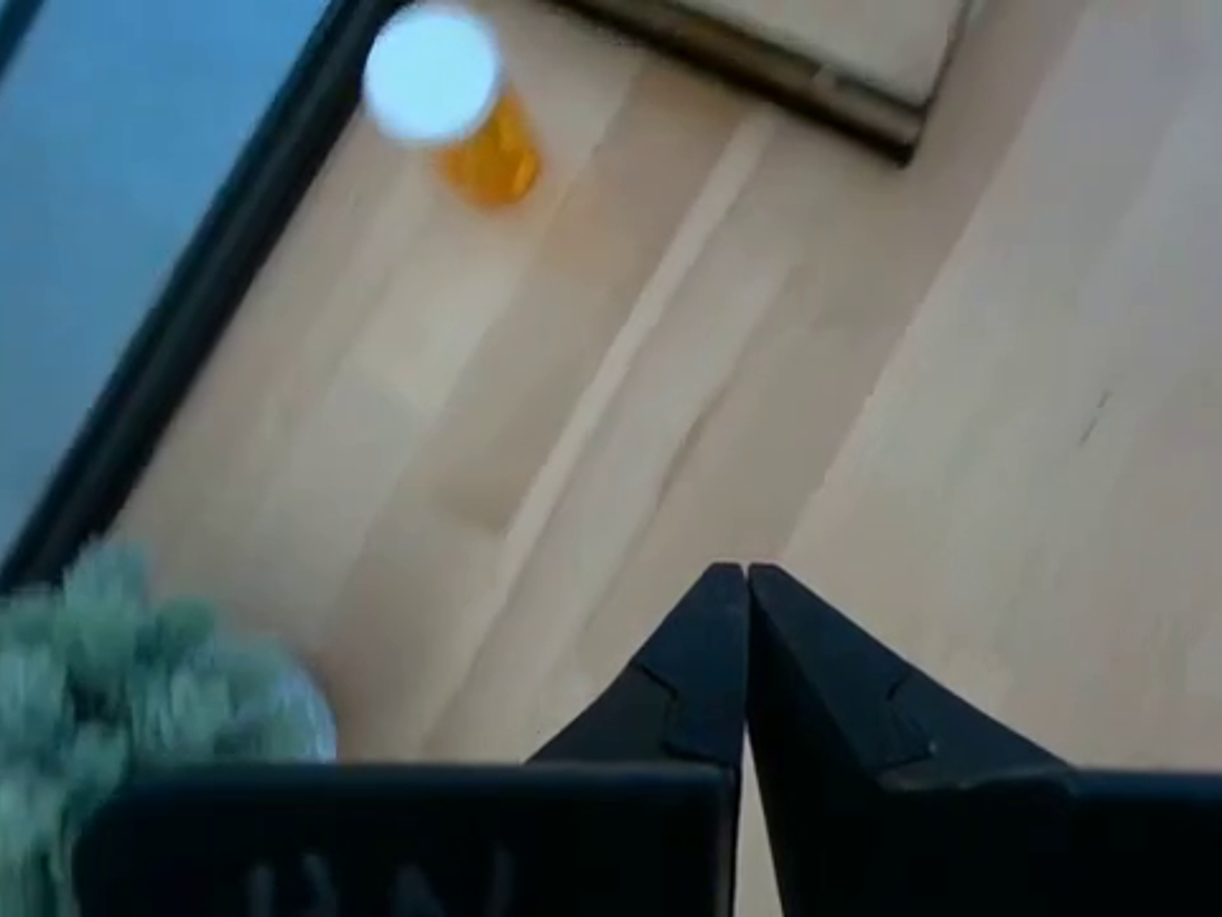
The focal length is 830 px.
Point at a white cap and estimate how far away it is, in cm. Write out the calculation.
Pixel: (434, 75)
Edge pixels: (365, 73), (502, 73)
Apparent size = 502 - 365 = 137 px
True size ≈ 4.6 cm
Distance = focal length * true size / apparent size = 830 * 4.6 / 137 = 27.9 cm
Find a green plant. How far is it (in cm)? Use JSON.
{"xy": [31, 696], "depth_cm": 20.3}
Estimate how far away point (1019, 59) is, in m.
0.311
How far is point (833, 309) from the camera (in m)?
0.310
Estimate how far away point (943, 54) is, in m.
0.268
